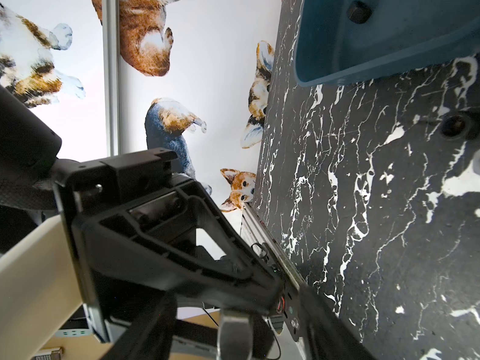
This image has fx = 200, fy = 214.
Prompt: what sideways move puts the gripper in line with the black nut at (x=457, y=126)? Answer in a sentence.
Response: That's 17.4 centimeters to the right.

Prompt: Before grasping, in my camera's picture, do I need to go up or down to point straight at the black nut at (x=457, y=126)? Tell me briefly.
Response: Up, in the image.

Prompt: Along the approach direction, how far must the gripper still advance to reach the black nut at (x=457, y=126)? Tell me briefly.
Response: Roughly 10.3 centimeters.

